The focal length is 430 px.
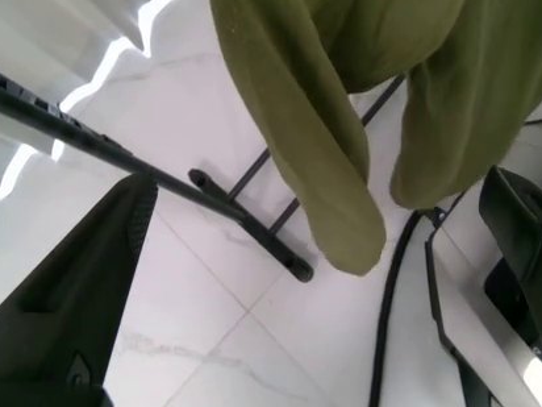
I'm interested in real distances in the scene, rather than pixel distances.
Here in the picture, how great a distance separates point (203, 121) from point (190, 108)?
0.198 feet

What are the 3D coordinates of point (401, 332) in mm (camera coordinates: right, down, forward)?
(273, 269, 889)

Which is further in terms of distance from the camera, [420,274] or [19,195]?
[19,195]

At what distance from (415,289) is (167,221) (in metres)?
0.626

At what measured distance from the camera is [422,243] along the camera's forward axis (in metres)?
0.917

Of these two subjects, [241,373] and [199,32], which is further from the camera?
[199,32]

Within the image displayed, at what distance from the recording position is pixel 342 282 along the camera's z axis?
0.950 metres

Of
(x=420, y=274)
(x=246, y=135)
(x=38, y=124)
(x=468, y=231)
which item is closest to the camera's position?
(x=38, y=124)

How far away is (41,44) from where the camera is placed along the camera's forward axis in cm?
110.5

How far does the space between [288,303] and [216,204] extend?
29.0 cm

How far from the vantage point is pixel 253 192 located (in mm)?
1066

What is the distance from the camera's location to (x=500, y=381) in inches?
23.93

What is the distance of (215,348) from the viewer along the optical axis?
1.007 meters

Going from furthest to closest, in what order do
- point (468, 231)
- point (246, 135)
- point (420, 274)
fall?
point (246, 135) → point (420, 274) → point (468, 231)

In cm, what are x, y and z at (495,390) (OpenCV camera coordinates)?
(32.6, 27.2, 61.2)

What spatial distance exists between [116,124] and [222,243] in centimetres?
49.4

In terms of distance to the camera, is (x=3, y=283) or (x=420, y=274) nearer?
(x=420, y=274)

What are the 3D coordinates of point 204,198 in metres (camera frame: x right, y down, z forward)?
(-0.127, -0.011, 0.823)

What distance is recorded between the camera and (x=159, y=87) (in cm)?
121.8

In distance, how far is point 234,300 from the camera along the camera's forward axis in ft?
3.340

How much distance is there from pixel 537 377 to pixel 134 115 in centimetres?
111.0

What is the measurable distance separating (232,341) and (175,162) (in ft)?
1.585

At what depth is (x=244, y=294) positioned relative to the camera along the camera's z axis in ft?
3.329
